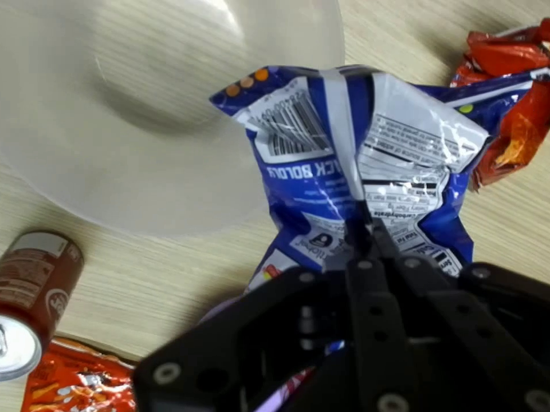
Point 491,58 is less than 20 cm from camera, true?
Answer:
no
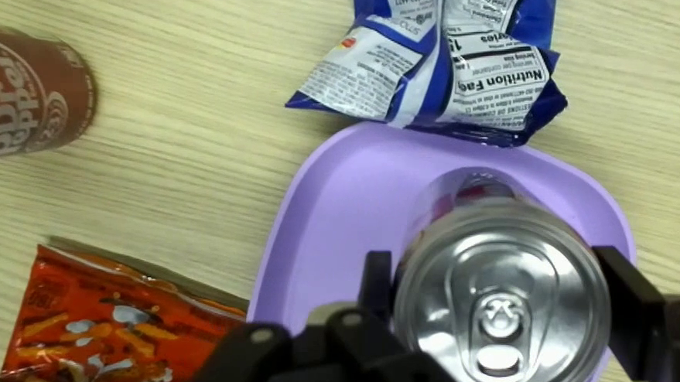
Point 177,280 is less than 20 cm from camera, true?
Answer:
no
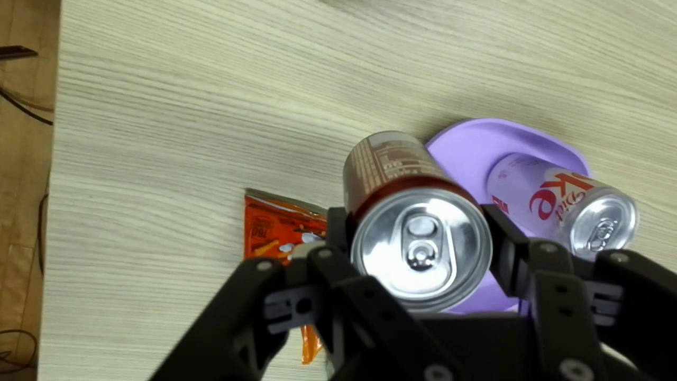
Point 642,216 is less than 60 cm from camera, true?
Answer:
yes
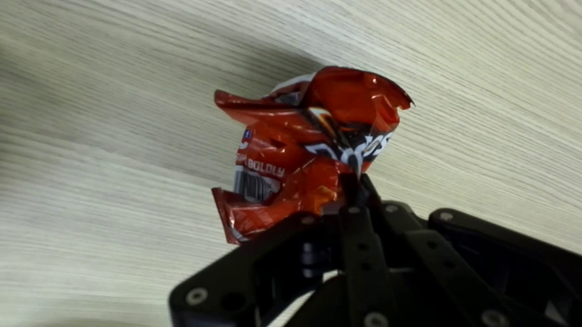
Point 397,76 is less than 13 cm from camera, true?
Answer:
no
